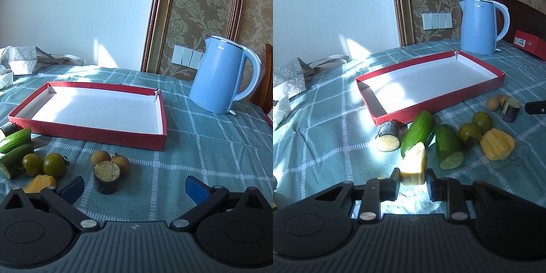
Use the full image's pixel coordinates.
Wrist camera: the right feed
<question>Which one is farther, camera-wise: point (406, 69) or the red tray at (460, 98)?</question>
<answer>point (406, 69)</answer>
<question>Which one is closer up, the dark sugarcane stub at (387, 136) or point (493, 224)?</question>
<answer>point (493, 224)</answer>
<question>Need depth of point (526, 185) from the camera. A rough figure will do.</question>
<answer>approximately 159 millimeters</answer>
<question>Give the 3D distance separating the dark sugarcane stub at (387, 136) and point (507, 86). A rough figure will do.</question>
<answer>approximately 322 millimeters</answer>
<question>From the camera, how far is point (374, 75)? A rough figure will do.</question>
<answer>approximately 363 millimeters</answer>
